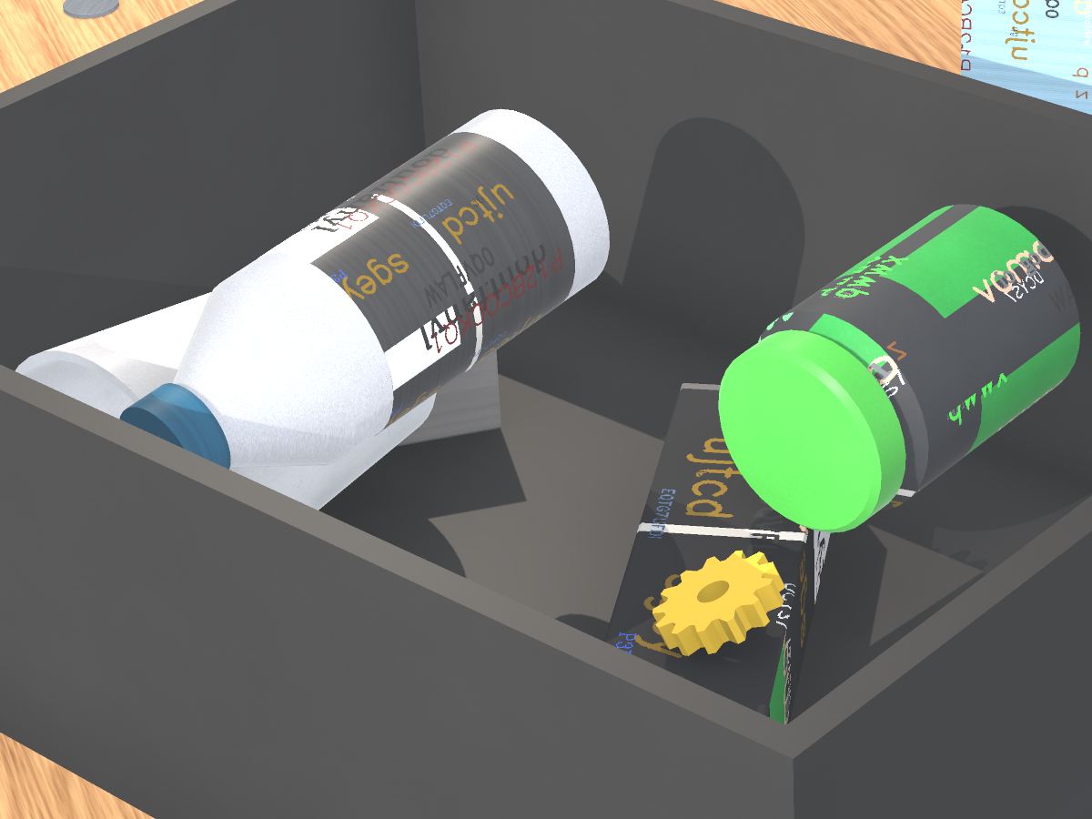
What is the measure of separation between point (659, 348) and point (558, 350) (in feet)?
0.109

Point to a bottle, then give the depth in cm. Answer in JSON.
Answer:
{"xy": [385, 299], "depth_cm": 92.0}

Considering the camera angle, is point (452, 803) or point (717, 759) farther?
point (452, 803)

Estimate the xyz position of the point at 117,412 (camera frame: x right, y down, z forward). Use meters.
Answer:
(-0.129, 0.001, 1.017)

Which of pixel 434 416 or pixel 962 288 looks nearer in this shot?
pixel 962 288

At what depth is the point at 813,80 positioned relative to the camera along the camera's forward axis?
3.416ft

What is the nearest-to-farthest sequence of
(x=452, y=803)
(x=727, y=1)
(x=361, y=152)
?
(x=452, y=803)
(x=361, y=152)
(x=727, y=1)

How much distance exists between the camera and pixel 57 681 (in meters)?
0.918

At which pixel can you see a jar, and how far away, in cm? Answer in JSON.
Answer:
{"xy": [899, 368], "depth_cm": 92.3}

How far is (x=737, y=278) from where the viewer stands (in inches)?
43.33

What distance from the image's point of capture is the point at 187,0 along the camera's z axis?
1389 mm

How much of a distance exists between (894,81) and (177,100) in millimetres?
231

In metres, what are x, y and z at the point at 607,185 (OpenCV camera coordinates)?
(0.020, -0.075, 1.124)

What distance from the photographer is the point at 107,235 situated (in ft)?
3.527

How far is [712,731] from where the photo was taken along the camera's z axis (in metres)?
0.737

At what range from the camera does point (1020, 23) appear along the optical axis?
1067 millimetres

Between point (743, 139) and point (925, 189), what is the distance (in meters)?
0.071

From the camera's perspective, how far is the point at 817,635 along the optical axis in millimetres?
967

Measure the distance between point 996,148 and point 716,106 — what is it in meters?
0.109
